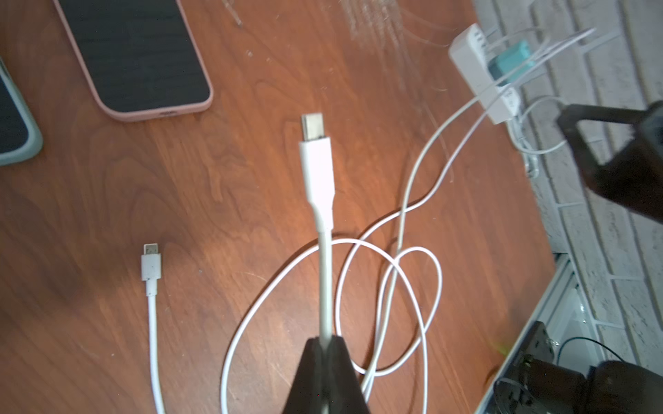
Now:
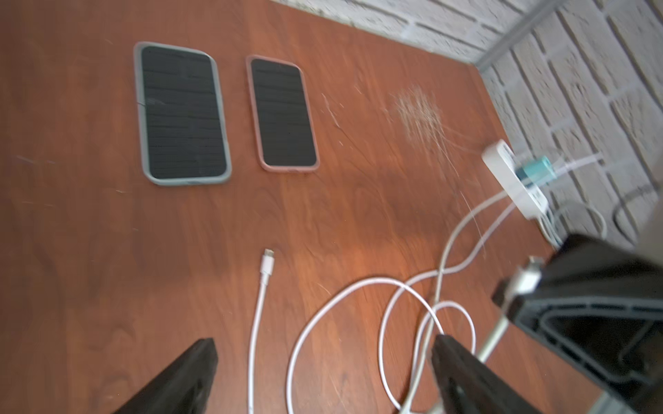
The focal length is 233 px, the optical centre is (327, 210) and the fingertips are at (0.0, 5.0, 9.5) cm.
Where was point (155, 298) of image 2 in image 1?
out of view
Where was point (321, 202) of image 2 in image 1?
[231, 156]
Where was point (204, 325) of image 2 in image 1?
[69, 386]
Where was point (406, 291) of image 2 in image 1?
[364, 247]
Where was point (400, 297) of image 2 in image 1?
[356, 255]
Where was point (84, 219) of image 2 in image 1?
out of view
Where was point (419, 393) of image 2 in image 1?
[385, 349]
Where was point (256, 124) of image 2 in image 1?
[70, 35]
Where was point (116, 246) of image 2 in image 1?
out of view
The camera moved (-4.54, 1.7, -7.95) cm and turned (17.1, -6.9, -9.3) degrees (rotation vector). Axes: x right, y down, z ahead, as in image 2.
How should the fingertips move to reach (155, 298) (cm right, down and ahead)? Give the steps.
Match in image 1: out of view, so can't triangulate
Estimated depth: about 19.3 cm
Right of the camera: about -14.3 cm
Down from the camera: about 6.8 cm
From the fingertips = (right, down, depth) - fingertips = (-14.3, 6.8, 19.3) - (0.0, 5.0, 9.5) = (-14.3, 1.8, 9.8) cm
If I closed now, would that point be between the fingertips? no
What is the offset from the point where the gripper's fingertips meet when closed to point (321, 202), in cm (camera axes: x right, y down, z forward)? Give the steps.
Match in image 1: (231, 156)
Lens distortion: small
Corrected for the turn = (231, 156) rotated by (-17.1, 6.9, 9.3) degrees = (269, 215)
Shift in x = 269 - 321 = -52 px
Pixels from centre = 269 - 327 = -58 px
Depth = (focal length * move right - pixels from centre * move ahead) / shift = (233 * (-4.54) - (-58) * (-7.95)) / (-52) = (-1057.82 - 461.1) / (-52) = -1518.92 / (-52) = 29.2 cm
Right of the camera = (x - centre x) * depth / focal length = (321 - 327) * 29.2 / 233 = -0.8 cm
Down from the camera = (y - centre y) * depth / focal length = (202 - 210) * 29.2 / 233 = -1.0 cm
From the fingertips = (right, down, depth) - fingertips = (-0.8, -1.0, 29.2) - (0.0, 5.0, 9.5) = (-0.8, -6.0, 19.7) cm
If I closed now, would that point be between the fingertips? no
